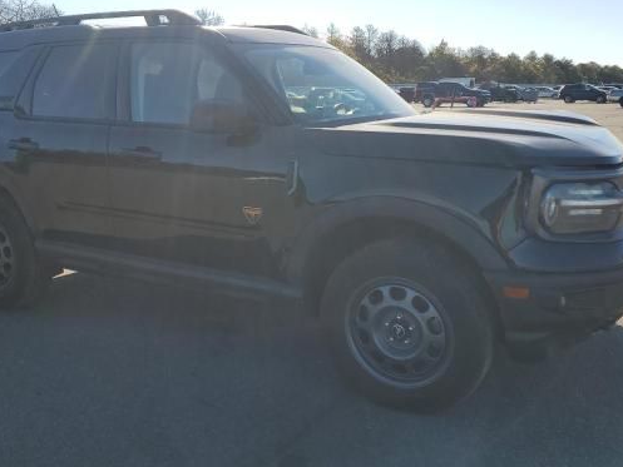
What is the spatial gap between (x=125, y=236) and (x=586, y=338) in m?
2.70

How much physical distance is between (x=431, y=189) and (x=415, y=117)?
1.07m

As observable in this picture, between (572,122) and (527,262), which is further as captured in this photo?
(572,122)

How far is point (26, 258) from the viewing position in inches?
181

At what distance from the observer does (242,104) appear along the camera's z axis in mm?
3491

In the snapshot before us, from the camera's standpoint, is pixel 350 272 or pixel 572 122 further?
pixel 572 122

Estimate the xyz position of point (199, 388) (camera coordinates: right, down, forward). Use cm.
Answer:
(-62, 86, 358)

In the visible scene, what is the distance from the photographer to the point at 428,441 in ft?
10.0

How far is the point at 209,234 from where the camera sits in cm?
368

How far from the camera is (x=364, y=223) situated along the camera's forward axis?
3.32 meters

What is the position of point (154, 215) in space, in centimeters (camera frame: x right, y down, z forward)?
(-95, -11, 388)

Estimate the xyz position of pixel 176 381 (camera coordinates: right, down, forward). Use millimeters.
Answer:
(-771, 841, 3674)

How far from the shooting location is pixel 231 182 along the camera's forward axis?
3.55 metres

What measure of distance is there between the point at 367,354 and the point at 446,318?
509mm

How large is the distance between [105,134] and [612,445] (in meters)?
3.28

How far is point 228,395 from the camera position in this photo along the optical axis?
3.50 m

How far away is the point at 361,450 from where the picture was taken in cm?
298

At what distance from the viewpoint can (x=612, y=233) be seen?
310 centimetres

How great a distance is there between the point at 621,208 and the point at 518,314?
76 cm

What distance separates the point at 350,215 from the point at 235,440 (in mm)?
1209

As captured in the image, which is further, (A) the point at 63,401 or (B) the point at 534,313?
(A) the point at 63,401
